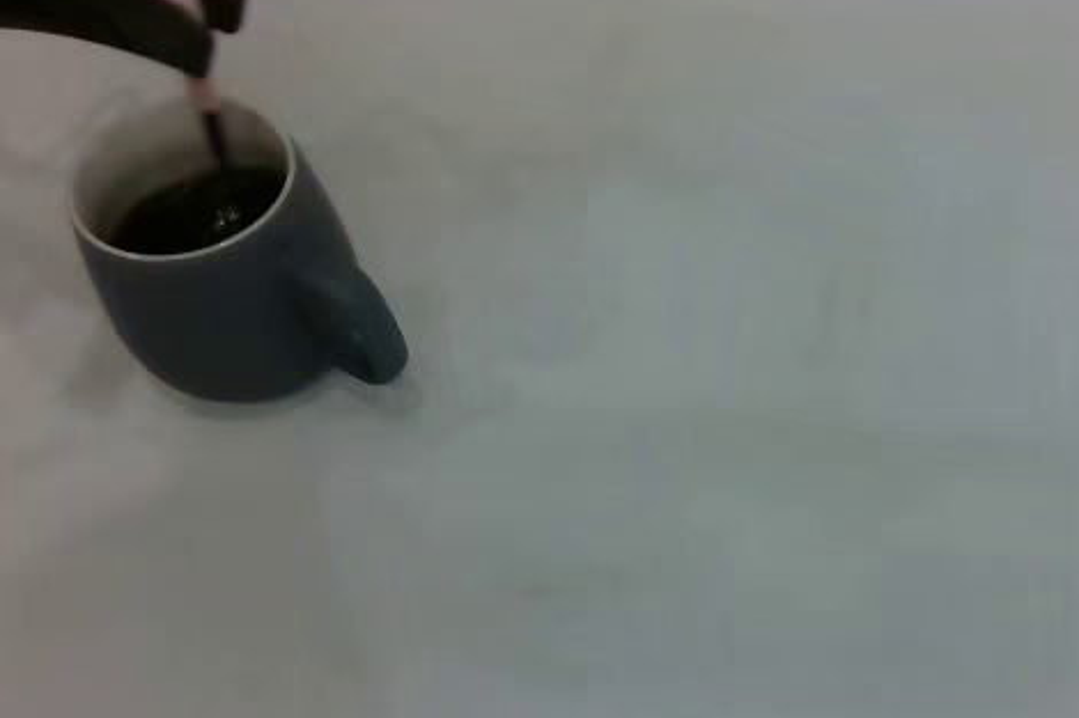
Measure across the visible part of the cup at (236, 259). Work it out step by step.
Real size: about 9.5 cm
Opposite edges: (116, 325), (332, 208)
Apparent size = sqrt((332 - 116)^2 + (325 - 208)^2) = 246 px
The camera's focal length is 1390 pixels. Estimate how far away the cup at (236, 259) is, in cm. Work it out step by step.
Distance from the camera = focal length * real size / apparent size = 1390 * 9.5 / 246 = 53.7 cm
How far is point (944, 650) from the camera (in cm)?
53.3
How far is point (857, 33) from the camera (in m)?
0.69
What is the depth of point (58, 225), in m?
0.62
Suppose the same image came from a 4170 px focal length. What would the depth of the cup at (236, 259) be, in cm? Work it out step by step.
Distance from the camera = focal length * real size / apparent size = 4170 * 9.5 / 246 = 161.0 cm
